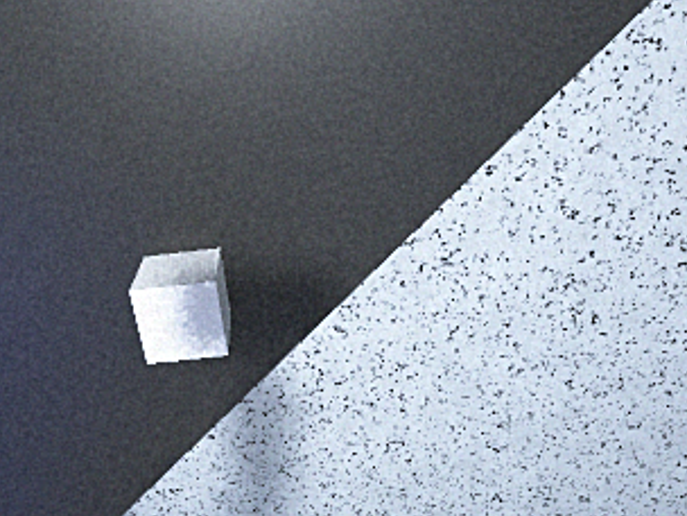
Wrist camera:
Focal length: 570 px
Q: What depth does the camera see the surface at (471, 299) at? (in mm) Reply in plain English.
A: About 1081 millimetres from the camera.
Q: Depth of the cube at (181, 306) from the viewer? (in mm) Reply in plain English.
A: The camera is 227 millimetres from the cube at (181, 306).
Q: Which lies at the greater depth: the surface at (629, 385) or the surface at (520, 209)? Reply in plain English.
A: The surface at (629, 385), I'd say.
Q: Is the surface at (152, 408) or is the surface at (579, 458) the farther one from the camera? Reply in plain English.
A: The surface at (579, 458) is the farther one.
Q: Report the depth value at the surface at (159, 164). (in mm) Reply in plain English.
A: That's 238 millimetres.
